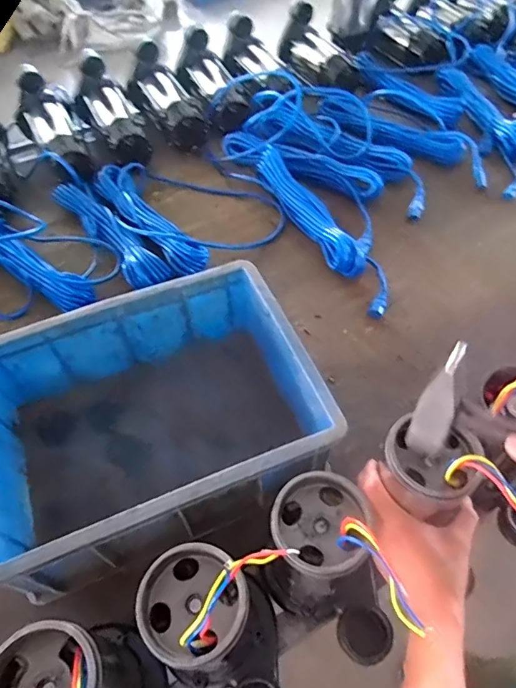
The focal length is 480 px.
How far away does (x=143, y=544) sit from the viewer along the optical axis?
1.912 feet

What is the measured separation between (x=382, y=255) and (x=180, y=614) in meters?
0.686

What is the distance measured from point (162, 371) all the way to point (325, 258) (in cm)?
36.8

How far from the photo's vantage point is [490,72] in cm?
121.9

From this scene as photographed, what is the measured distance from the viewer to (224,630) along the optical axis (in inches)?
15.70

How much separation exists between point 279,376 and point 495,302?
0.430m

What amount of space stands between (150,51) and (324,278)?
725 millimetres

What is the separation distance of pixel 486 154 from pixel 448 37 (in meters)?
0.444

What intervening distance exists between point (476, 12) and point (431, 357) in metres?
1.179

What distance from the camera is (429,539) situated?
465 millimetres

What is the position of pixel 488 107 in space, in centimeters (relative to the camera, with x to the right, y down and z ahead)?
(54.4, -56.0, 112.6)

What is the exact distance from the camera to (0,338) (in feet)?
2.012

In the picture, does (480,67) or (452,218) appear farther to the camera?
(480,67)

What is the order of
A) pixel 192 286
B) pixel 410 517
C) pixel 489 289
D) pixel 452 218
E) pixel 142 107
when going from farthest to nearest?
1. pixel 142 107
2. pixel 452 218
3. pixel 489 289
4. pixel 192 286
5. pixel 410 517

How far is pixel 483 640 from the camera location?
118.2 centimetres

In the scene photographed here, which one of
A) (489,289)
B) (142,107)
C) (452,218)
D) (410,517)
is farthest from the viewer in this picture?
(142,107)

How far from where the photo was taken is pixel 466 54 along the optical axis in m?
1.235

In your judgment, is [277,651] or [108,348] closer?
[277,651]

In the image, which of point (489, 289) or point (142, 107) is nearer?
point (489, 289)

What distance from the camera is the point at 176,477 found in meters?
0.662

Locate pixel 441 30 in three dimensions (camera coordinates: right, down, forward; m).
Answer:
(0.492, -0.838, 1.275)

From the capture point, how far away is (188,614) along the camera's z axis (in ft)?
1.332

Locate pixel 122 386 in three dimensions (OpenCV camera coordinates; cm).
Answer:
(-20.0, 6.3, 70.6)
